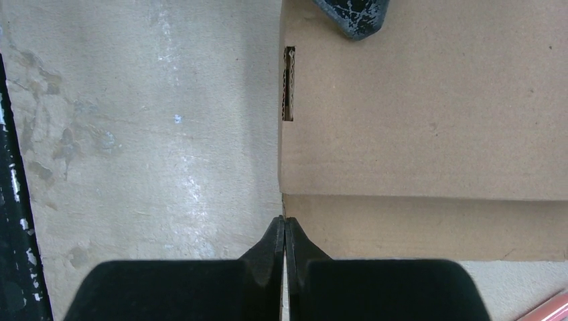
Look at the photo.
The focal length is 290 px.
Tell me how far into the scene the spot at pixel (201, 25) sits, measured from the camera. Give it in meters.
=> 0.164 metres, roughly.
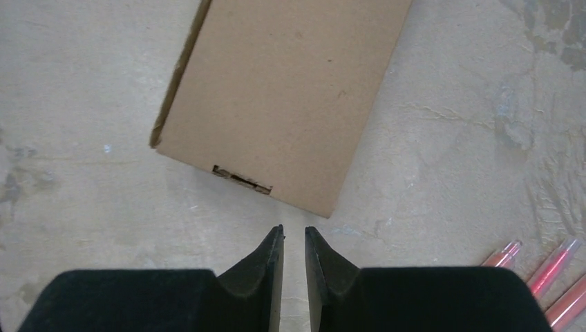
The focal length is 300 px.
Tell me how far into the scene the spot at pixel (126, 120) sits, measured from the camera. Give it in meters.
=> 0.195 metres, roughly.
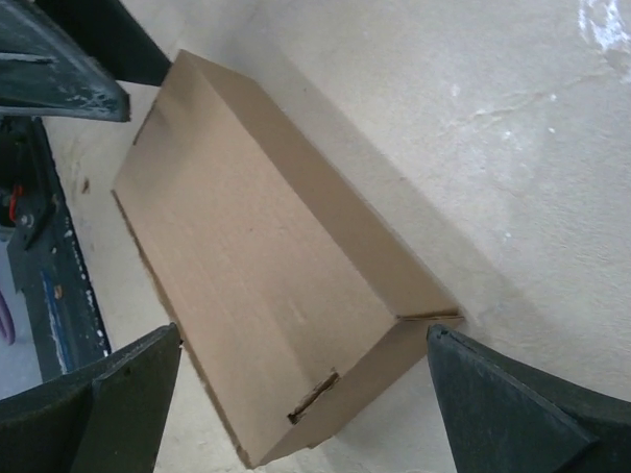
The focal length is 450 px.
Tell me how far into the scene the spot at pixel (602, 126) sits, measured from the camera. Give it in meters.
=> 0.155 metres, roughly.
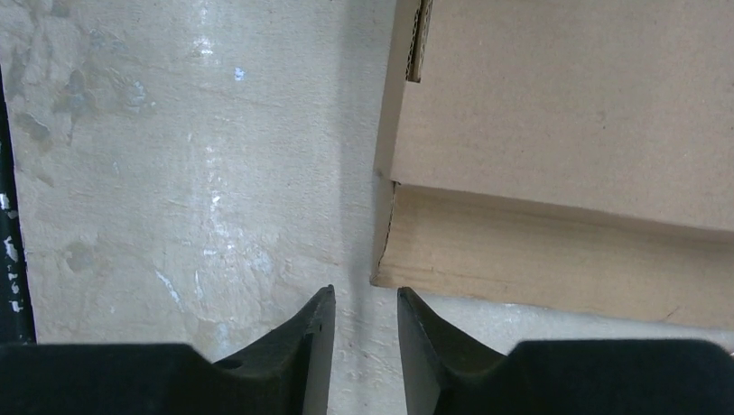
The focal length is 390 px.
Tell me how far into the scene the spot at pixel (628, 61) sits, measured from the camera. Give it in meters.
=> 0.118 metres, roughly.
